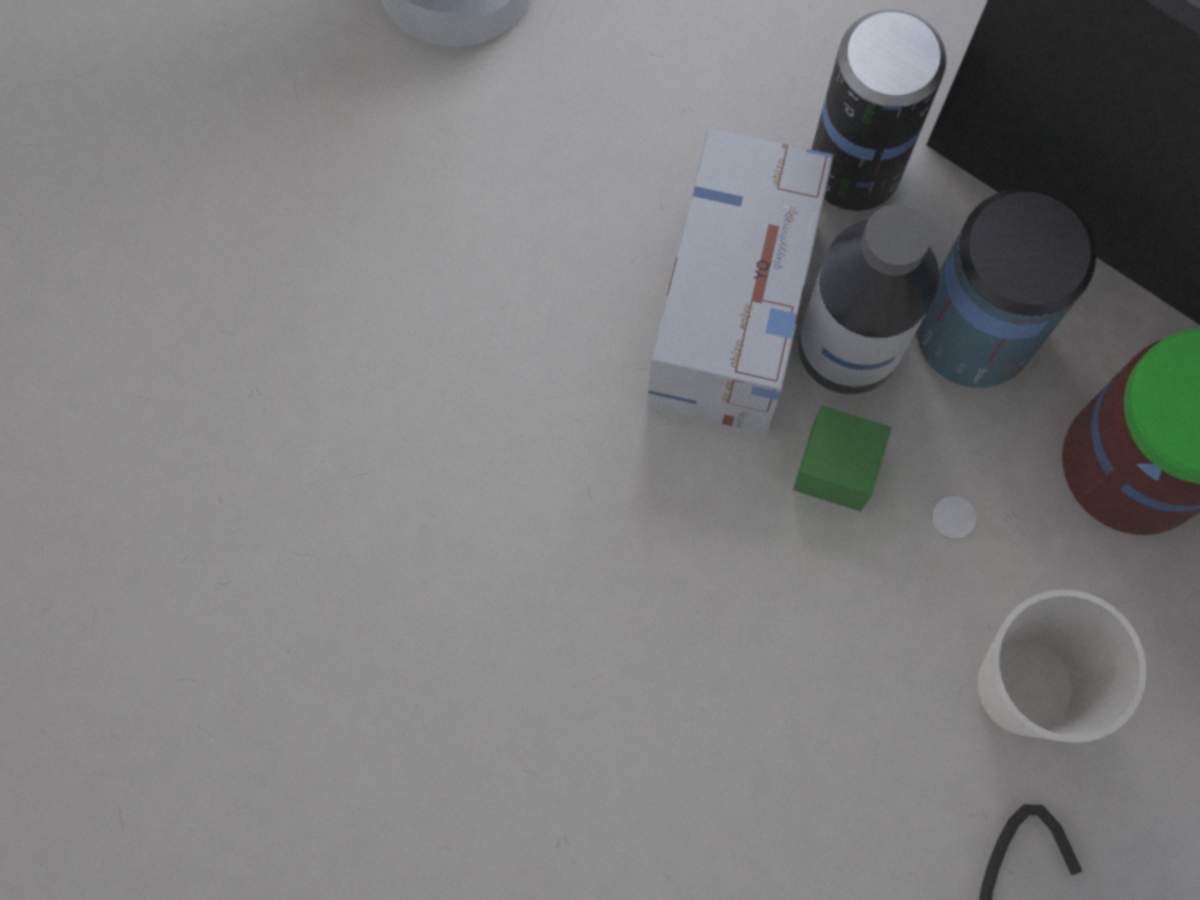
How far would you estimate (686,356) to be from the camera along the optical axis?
2.659ft

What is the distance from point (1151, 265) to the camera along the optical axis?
2.887ft

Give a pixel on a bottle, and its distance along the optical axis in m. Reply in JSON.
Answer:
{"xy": [869, 300], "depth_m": 0.774}

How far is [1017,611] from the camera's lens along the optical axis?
0.775m

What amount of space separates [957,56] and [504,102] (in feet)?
0.865

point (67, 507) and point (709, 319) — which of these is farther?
point (67, 507)

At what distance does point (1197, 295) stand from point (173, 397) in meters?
0.557

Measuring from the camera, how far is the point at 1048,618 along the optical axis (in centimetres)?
80.9

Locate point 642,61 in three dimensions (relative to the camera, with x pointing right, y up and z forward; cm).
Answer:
(2.5, 22.5, 94.3)

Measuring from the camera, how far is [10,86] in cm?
94.0

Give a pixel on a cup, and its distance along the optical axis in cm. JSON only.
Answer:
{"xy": [1063, 669], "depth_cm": 84.5}

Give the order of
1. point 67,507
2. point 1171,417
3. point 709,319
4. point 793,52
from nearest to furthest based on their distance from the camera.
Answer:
point 1171,417
point 709,319
point 67,507
point 793,52

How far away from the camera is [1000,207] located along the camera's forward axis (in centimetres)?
78.6

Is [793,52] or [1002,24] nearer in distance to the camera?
[1002,24]

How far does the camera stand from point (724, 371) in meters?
0.808

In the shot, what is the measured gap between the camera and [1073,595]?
777 mm

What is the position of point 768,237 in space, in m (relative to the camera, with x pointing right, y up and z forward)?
(0.086, 0.108, 0.827)

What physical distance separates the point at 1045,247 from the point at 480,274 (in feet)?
1.011

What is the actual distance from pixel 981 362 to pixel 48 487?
501 millimetres
